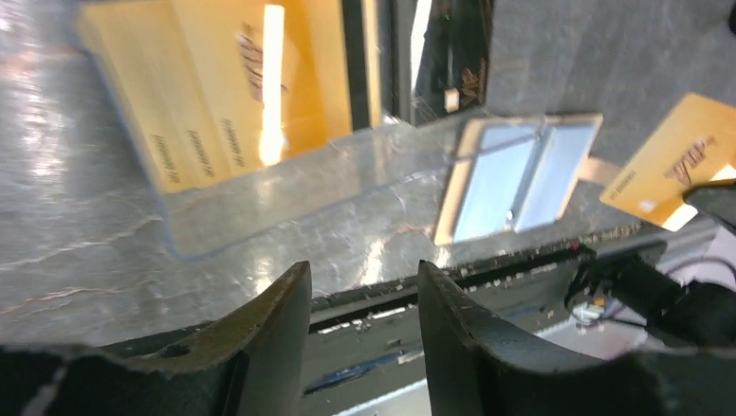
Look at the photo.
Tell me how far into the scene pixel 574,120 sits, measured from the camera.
33.9 centimetres
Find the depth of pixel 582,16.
28.9 centimetres
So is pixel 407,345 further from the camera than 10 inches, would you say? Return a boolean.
true
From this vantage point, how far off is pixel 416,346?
39.4 centimetres
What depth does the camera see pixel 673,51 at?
36.5 centimetres
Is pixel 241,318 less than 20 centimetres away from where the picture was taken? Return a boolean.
true
